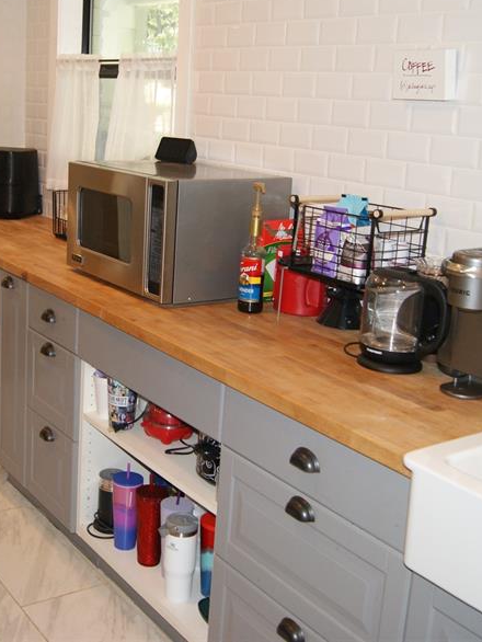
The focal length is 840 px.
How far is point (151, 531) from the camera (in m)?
2.60
